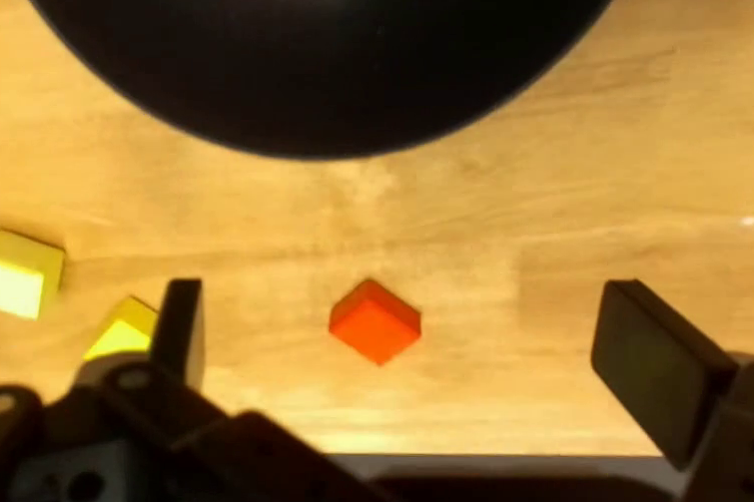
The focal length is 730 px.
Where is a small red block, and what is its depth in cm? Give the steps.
Position in the image: (376, 323)
Edge pixels: (341, 298), (409, 347)
Size in pixels = sqrt((409 - 341)^2 + (347 - 298)^2) = 84 px
Physical size: about 3.8 cm
Depth = focal length * physical size / size in pixels = 730 * 3.8 / 84 = 33.0 cm
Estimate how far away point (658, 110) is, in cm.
26.5
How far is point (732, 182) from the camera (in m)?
0.277
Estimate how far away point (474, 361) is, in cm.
35.3
